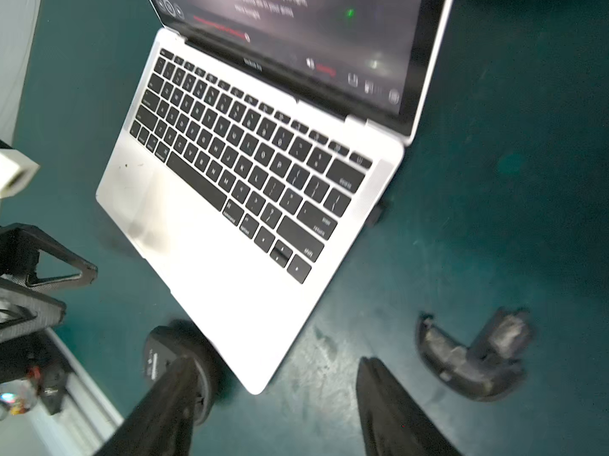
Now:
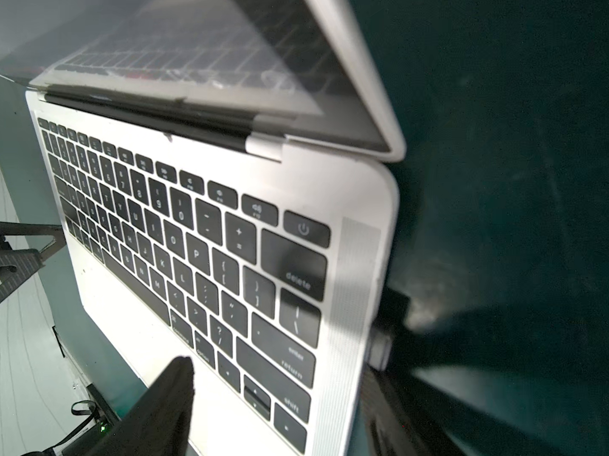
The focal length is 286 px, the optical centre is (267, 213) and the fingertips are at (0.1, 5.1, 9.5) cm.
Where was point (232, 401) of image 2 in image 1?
[260, 257]
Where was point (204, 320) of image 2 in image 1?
[261, 206]
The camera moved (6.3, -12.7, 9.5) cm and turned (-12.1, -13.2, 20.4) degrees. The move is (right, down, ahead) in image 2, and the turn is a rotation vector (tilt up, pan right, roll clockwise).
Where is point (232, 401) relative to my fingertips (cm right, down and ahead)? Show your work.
Same point in image 1: (260, 257)
Lens distortion: small
Corrected for the turn = (260, 257) rotated by (12.1, 13.2, -20.4) degrees = (331, 185)
Disparity in y = 185 - 401 = -216 px
Pixels from centre = 185 - 213 = -28 px
Depth = (focal length * move down - pixels from centre * move ahead) / disparity = (286 * (-12.7) - (-28) * 9.5) / (-216) = (-3632.2 - (-266)) / (-216) = -3366.2 / (-216) = 15.6 cm
Right of the camera ~ -1.9 cm
Down from the camera ~ 9.5 cm
Offset = (right, down, depth) - fingertips = (-1.9, 9.5, 15.6) - (0.1, 5.1, 9.5) = (-2.0, 4.4, 6.1) cm
Is that point where the fingertips would close? no
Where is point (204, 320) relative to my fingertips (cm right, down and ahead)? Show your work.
Same point in image 1: (261, 206)
Lens distortion: small
Corrected for the turn = (261, 206) rotated by (12.1, 13.2, -20.4) degrees = (314, 135)
Disparity in y = 135 - 320 = -185 px
Pixels from centre = 135 - 213 = -78 px
Depth = (focal length * move down - pixels from centre * move ahead) / disparity = (286 * (-12.7) - (-78) * 9.5) / (-185) = (-3632.2 - (-741)) / (-185) = -2891.2 / (-185) = 15.6 cm
Right of the camera ~ -3.4 cm
Down from the camera ~ 5.4 cm
Offset = (right, down, depth) - fingertips = (-3.4, 5.4, 15.6) - (0.1, 5.1, 9.5) = (-3.5, 0.3, 6.1) cm
Is that point where the fingertips would close? no
